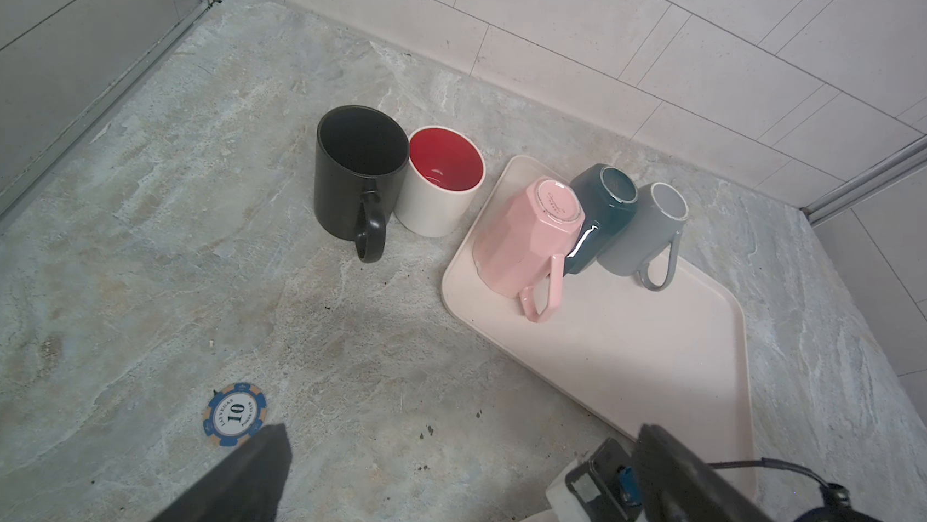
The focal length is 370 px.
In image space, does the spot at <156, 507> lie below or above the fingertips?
Below.
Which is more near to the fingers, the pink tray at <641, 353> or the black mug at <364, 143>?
The black mug.
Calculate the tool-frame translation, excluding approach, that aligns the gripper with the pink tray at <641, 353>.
Right: 8.4 in, down: 8.7 in.
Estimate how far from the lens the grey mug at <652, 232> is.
Approx. 16.6 in.
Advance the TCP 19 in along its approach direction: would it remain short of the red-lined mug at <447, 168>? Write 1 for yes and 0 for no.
0
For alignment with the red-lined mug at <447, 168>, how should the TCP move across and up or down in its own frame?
Left: 0.4 in, down: 1.6 in.
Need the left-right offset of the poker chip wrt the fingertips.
Left: 6.4 in.
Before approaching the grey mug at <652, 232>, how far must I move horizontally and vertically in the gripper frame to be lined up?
Right: 8.9 in, down: 4.0 in.
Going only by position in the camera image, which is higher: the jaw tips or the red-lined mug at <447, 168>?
The red-lined mug at <447, 168>.
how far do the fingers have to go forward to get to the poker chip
Approx. 5.0 in.
